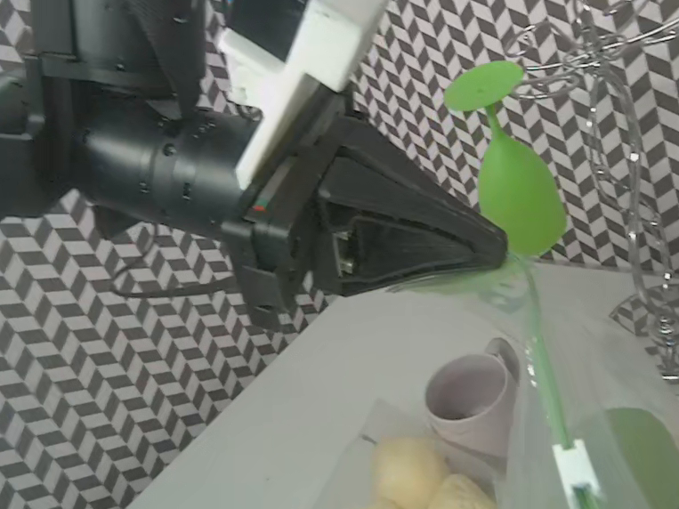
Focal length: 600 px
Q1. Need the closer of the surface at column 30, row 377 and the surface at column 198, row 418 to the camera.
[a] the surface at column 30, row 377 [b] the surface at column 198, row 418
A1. [a]

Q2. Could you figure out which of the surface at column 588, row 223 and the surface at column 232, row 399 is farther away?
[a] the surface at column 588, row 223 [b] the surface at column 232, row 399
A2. [b]

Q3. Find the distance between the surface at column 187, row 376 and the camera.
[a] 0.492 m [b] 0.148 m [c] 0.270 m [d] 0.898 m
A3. [d]

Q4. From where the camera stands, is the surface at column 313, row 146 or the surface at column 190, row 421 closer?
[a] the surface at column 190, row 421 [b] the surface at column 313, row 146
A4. [b]

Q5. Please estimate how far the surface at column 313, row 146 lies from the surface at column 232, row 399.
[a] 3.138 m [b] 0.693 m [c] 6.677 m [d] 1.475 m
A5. [b]

